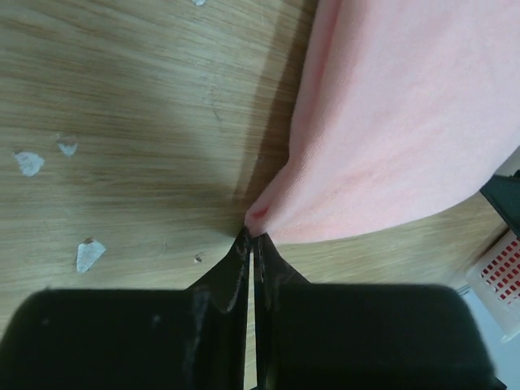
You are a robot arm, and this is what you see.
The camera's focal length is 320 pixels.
the pink cloth at (407, 115) depth along approach from the fingertips:
4.3 centimetres
the pink cloth at (407, 115) lateral side vs the fingertips:
Right
